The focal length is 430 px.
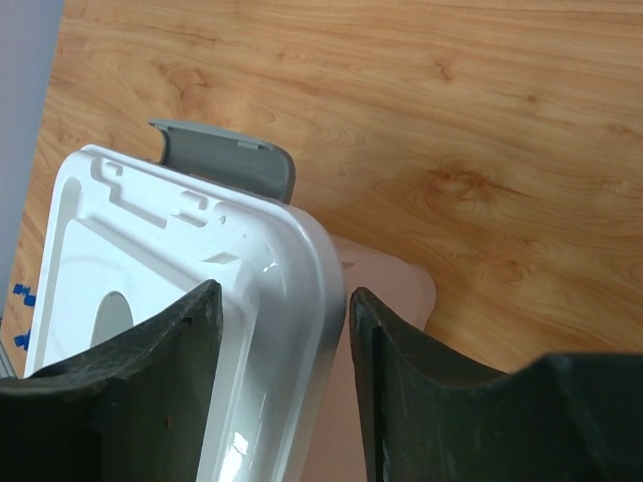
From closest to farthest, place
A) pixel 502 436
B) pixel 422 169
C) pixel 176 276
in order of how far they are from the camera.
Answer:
pixel 502 436
pixel 176 276
pixel 422 169

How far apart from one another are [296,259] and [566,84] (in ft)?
0.607

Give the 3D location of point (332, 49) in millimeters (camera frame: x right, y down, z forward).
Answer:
(8, -144, 324)

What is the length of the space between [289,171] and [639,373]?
148 millimetres

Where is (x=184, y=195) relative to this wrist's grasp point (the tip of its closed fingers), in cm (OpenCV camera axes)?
(-4.1, -3.5, 1.8)

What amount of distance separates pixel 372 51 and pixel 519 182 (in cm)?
13.9

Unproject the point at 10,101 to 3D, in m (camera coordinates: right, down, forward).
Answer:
(-0.545, -0.244, 0.722)

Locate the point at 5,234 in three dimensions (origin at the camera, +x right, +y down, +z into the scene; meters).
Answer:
(-0.614, -0.013, 0.802)

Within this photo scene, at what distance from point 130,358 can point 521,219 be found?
21.6cm

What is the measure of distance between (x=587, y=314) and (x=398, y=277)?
0.093 m

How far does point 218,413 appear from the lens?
0.147m

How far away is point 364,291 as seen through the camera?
13.0 cm

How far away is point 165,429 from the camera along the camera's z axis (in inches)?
3.37

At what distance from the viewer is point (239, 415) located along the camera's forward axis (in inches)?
5.50

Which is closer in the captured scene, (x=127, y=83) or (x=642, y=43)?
(x=642, y=43)

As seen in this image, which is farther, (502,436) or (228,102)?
(228,102)

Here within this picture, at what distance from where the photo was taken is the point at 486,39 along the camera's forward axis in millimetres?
253

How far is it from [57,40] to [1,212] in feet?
1.111

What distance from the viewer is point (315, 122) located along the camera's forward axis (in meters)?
0.330

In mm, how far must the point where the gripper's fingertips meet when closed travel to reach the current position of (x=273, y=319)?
18

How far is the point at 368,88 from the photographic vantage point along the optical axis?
302mm

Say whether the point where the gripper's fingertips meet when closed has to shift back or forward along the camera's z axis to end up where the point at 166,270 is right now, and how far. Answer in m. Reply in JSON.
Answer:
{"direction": "forward", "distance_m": 0.020}

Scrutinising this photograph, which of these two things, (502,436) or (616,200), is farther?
(616,200)

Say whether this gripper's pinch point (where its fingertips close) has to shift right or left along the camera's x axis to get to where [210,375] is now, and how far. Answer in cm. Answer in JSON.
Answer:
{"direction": "left", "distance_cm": 2.0}

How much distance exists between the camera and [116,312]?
7.95 inches

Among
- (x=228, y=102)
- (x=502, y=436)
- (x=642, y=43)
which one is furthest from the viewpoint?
(x=228, y=102)

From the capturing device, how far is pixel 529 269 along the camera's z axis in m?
0.233
